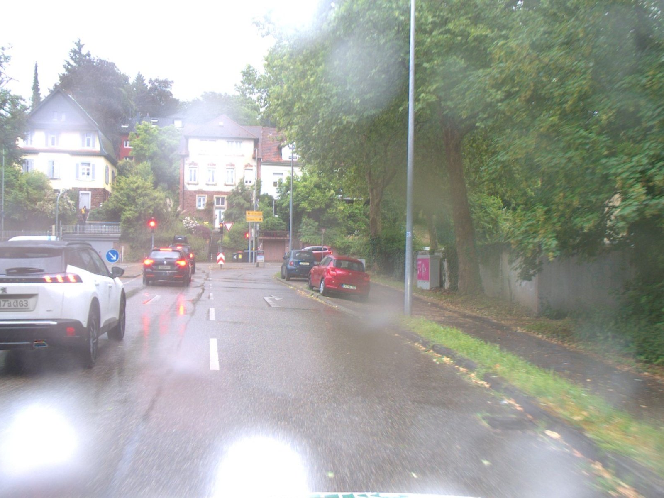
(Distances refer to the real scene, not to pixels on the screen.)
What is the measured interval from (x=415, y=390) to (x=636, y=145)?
29.5ft

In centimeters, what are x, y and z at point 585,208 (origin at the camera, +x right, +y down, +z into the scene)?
(580, -89, 1542)

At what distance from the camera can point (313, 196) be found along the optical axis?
235 ft

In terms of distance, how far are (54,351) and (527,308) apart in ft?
60.6

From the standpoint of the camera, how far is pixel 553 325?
18.8 m

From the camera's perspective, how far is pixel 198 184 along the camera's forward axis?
7689 centimetres

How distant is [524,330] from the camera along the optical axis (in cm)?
1865

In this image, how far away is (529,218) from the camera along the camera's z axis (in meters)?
13.5

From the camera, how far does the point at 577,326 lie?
18.3m

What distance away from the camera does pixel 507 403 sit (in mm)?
7179

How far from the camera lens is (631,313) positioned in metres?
15.3

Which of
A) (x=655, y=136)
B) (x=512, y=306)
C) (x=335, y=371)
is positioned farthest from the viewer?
(x=512, y=306)

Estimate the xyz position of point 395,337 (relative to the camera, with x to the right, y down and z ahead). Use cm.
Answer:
(122, 162, 1291)

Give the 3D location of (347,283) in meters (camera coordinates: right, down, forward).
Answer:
(0.55, 1.17, 23.85)

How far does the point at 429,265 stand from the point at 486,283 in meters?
5.26

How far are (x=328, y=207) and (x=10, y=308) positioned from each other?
6584 cm

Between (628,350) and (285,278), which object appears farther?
(285,278)

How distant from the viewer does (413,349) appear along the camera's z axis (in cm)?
1129

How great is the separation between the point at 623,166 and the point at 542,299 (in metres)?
10.6

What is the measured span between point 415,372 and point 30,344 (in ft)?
15.7

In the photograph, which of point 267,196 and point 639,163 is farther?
point 267,196

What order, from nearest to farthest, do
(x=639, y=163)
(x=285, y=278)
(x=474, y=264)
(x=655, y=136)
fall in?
(x=639, y=163), (x=655, y=136), (x=474, y=264), (x=285, y=278)

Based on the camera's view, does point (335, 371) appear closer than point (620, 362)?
Yes
